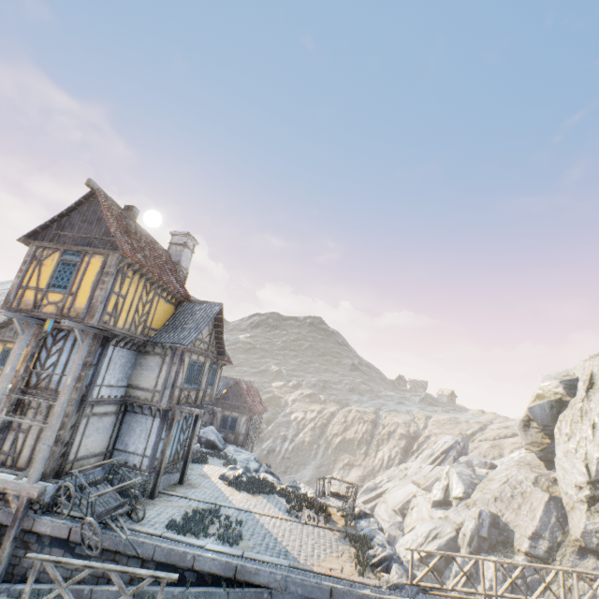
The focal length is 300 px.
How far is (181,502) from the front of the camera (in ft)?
46.1

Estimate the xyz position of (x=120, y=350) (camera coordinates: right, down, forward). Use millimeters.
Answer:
(-8504, 2420, 14211)

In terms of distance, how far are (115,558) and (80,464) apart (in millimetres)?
4225

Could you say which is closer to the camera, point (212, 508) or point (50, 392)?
point (50, 392)

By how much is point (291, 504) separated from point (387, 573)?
5.65 m

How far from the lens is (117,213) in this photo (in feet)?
46.8

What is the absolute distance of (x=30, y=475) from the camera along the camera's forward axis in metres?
10.9

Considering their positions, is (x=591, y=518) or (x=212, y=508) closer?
(x=212, y=508)

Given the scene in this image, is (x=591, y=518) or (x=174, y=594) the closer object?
(x=174, y=594)

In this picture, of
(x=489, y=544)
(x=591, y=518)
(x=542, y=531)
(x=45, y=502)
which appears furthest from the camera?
(x=489, y=544)

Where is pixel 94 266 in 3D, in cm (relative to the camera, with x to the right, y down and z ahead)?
(-843, -137, 1234)

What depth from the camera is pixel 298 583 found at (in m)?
9.66

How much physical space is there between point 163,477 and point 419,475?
1437 inches

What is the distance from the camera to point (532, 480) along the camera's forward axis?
27922 millimetres

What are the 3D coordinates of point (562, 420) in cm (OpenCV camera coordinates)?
(2379, 1098, 2714)

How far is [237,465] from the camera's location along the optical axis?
19.9 meters

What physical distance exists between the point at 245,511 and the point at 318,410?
5690cm

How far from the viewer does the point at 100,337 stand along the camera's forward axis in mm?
13109

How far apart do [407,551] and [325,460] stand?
24426 mm

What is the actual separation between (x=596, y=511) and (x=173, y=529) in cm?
2717

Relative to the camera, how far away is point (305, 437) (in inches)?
2216

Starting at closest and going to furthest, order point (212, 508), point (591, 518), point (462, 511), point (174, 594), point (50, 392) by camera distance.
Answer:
point (174, 594) → point (50, 392) → point (212, 508) → point (591, 518) → point (462, 511)

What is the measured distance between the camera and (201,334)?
17250 mm
